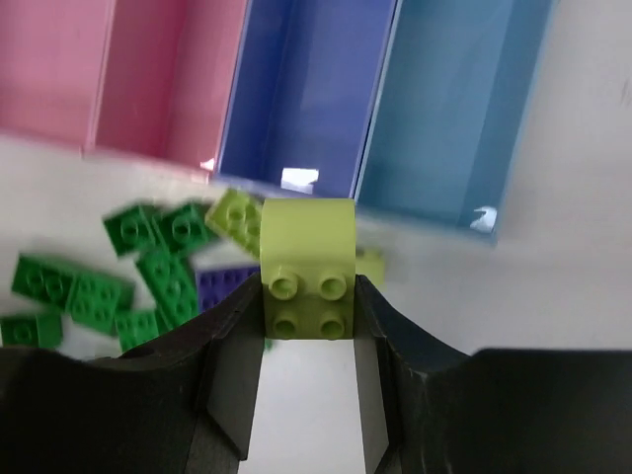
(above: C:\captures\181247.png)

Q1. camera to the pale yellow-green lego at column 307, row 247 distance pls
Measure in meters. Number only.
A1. 0.129

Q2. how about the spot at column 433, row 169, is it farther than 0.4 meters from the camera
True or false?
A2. False.

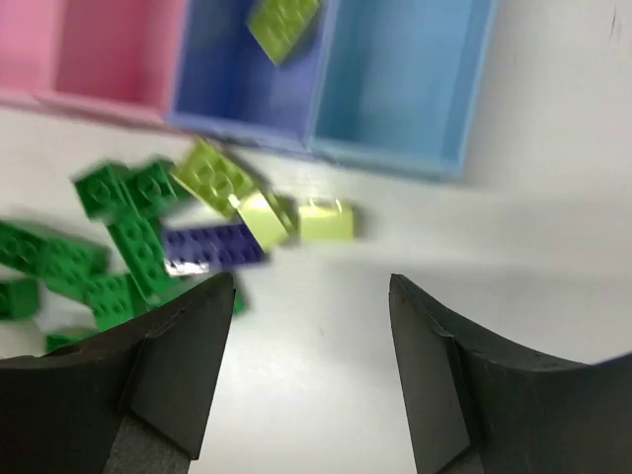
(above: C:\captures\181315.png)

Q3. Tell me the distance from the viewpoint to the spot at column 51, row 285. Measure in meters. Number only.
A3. 0.275

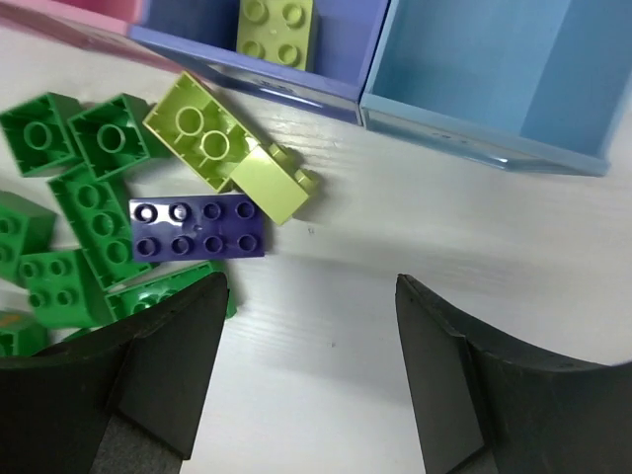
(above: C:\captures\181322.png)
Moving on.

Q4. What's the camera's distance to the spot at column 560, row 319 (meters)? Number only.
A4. 0.191

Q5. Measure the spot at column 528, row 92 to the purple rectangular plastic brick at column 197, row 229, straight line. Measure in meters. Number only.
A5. 0.167

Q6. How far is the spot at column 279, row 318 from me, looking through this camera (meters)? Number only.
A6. 0.208

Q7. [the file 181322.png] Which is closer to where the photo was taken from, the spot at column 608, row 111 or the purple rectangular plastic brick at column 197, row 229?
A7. spot at column 608, row 111

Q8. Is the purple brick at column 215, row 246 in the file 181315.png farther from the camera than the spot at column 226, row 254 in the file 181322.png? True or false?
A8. True.

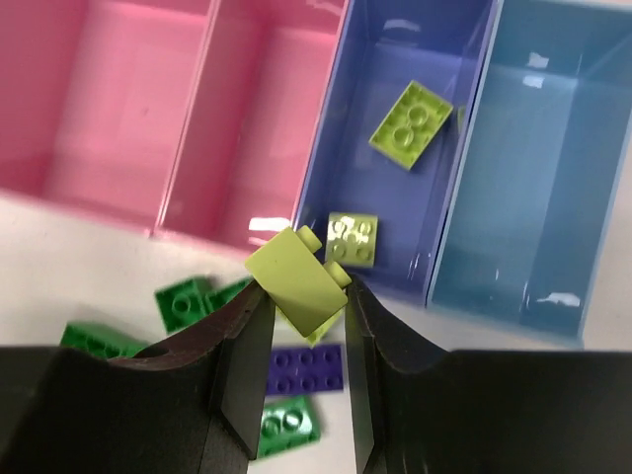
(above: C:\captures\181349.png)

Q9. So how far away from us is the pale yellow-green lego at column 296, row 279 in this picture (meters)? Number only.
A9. 0.130

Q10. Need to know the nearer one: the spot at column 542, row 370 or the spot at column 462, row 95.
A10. spot at column 542, row 370

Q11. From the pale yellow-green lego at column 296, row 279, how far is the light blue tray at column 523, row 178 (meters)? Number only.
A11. 0.194

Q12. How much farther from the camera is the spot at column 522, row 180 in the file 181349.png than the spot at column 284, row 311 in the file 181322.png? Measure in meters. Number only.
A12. 0.046

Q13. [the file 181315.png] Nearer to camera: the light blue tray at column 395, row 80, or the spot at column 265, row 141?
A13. spot at column 265, row 141

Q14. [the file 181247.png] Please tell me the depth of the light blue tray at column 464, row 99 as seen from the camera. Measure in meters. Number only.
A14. 0.254

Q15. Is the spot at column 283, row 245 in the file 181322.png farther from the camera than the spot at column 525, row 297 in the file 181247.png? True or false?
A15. False.

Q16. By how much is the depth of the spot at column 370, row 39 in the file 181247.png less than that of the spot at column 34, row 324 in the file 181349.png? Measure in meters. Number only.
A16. 0.044

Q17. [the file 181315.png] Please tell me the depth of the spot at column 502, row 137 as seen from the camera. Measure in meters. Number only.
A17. 0.238

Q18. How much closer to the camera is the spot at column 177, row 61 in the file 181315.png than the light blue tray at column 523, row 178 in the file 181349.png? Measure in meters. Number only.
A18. 0.059

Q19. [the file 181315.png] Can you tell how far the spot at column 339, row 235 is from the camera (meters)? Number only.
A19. 0.227

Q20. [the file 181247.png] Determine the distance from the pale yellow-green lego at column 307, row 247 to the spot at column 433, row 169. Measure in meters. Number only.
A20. 0.160

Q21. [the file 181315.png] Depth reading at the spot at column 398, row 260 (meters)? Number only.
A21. 0.252

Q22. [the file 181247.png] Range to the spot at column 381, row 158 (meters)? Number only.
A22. 0.263

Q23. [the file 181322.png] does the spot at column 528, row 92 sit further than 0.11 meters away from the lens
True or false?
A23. True.

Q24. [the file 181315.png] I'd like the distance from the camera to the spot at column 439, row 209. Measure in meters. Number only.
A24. 0.246

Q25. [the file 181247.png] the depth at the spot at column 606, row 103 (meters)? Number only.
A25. 0.247

